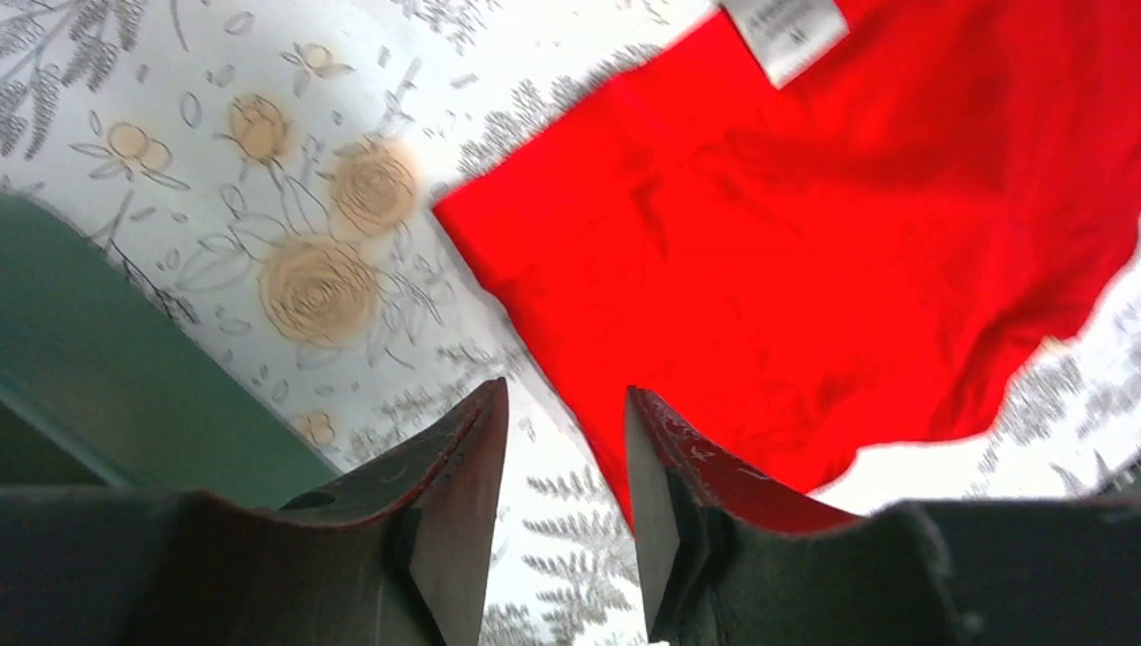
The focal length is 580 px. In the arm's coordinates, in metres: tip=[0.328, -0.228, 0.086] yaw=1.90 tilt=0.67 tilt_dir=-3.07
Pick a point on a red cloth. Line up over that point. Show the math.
Red cloth: pixel (802, 255)
Where the gripper would land: (530, 337)
Error right in the image ≈ 0.106 m
Error up in the image ≈ 0.029 m
Image right, in the arm's axes = (cos(yaw), sin(yaw)) = (cos(1.90), sin(1.90)) = (-0.323, 0.946)
Image up, in the arm's axes = (-sin(yaw), cos(yaw)) = (-0.946, -0.323)
Move = error right × image right + error up × image up = 0.106 × (-0.323, 0.946) + 0.029 × (-0.946, -0.323) = (-0.062, 0.091) m
Target = tip + move = (0.328, -0.228) + (-0.062, 0.091) = (0.266, -0.137) m
Length of the move = √((-0.062)² + 0.091²) = 0.110 m
Lined up before the move (within 0.02 m)? 0.110 ≥ 0.02, so no
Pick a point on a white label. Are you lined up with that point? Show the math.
White label: pixel (790, 30)
Where the gripper would land: (530, 337)
Error right in the image ≈ 0.096 m
Error up in the image ≈ 0.110 m
Image right, in the arm's axes = (cos(yaw), sin(yaw)) = (cos(1.90), sin(1.90)) = (-0.323, 0.946)
Image up, in the arm's axes = (-sin(yaw), cos(yaw)) = (-0.946, -0.323)
Move = error right × image right + error up × image up = 0.096 × (-0.323, 0.946) + 0.110 × (-0.946, -0.323) = (-0.135, 0.055) m
Target = tip + move = (0.328, -0.228) + (-0.135, 0.055) = (0.193, -0.173) m
Length of the move = √((-0.135)² + 0.055²) = 0.146 m
Lined up (within 0.02 m)? 0.146 ≥ 0.02, so no
